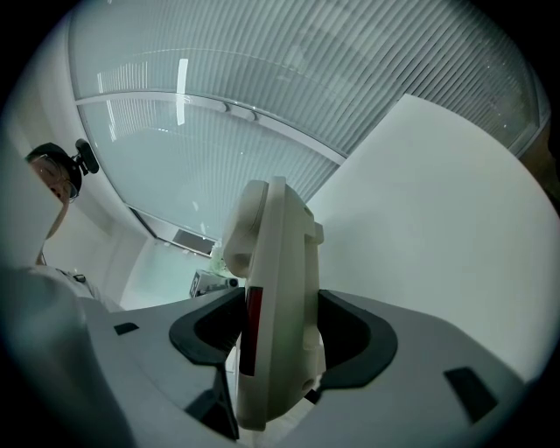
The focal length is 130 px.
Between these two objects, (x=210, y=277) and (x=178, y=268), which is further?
(x=178, y=268)

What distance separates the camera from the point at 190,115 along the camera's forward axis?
0.335 metres

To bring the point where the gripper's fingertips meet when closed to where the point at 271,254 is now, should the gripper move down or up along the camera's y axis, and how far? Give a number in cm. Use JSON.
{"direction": "up", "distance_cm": 3.3}

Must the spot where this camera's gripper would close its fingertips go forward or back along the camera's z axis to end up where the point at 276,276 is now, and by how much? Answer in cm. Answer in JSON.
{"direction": "back", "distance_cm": 3.0}

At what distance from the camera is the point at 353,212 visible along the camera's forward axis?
287 mm

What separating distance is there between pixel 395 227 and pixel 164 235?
2.525m

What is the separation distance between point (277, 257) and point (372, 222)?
0.760ft

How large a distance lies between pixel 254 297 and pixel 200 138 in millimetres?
570

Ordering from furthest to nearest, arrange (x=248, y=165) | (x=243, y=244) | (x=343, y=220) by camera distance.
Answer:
(x=248, y=165), (x=343, y=220), (x=243, y=244)

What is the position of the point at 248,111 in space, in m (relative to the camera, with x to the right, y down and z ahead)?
(-0.092, -0.315, 0.301)

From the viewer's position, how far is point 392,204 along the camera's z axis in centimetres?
19.1

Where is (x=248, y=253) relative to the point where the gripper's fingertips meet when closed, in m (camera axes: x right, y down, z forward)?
(-0.022, -0.026, 0.009)

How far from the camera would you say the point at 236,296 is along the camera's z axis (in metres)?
0.084

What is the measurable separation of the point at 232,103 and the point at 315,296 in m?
0.476

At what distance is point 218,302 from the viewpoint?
0.070 m

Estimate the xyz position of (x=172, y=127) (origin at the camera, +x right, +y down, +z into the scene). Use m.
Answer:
(-0.423, -0.378, 0.363)

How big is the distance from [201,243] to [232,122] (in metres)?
1.992

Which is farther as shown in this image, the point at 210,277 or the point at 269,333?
the point at 210,277

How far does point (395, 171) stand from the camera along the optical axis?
0.643 ft

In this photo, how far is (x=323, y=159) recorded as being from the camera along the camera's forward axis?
0.425 metres

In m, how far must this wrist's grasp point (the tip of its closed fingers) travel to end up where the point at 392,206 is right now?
0.233

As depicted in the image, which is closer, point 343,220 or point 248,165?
point 343,220

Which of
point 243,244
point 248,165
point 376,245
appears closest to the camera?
point 243,244

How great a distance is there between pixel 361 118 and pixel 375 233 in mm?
343

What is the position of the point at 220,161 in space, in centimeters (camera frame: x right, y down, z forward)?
(-24.3, -25.2, 48.2)

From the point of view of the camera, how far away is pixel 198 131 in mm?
383

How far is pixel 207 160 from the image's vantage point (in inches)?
18.97
